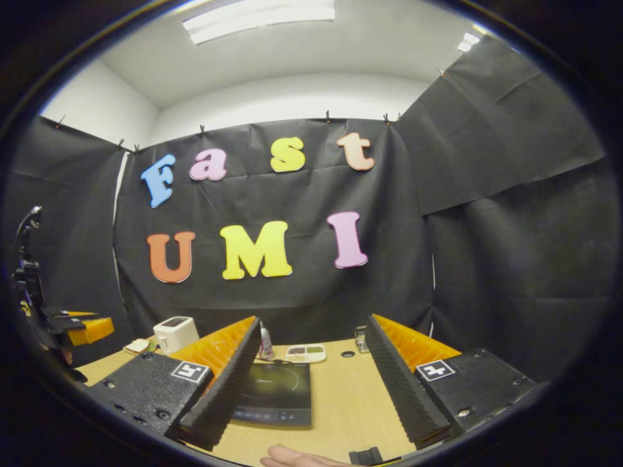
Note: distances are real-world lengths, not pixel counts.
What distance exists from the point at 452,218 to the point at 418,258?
30.2cm

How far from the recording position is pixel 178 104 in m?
2.129

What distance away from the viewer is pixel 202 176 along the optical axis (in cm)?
111.6

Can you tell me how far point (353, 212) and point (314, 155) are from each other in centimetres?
48.4

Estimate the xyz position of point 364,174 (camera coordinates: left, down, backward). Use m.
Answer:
(-0.304, -0.388, -1.130)

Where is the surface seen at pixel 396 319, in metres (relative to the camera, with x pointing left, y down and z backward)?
(-0.444, 0.507, -0.940)

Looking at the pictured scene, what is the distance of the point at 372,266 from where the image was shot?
1007 mm

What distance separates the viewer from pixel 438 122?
30.01 inches

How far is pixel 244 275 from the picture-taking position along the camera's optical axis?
1010 mm

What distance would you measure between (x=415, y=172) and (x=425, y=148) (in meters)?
0.181

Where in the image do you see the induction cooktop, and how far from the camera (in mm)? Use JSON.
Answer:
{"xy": [276, 392], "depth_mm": 394}

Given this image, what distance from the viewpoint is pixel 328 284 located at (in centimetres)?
98.9

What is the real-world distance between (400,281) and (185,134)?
1982 mm

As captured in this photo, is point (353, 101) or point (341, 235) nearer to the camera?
point (341, 235)

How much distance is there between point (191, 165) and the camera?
44.68 inches

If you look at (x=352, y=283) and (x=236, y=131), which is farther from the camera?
(x=236, y=131)

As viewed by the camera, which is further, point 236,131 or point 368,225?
point 236,131

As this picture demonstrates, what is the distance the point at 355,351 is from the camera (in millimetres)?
690
